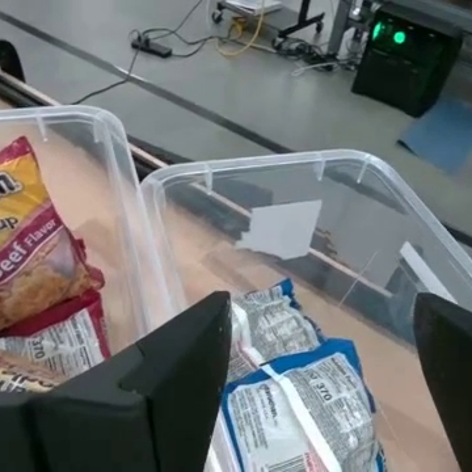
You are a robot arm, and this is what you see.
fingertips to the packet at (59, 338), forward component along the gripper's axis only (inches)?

5.4 inches

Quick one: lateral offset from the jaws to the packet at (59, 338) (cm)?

Left by 15.8 centimeters

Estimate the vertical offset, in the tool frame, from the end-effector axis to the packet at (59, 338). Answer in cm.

Down by 10.1 centimeters

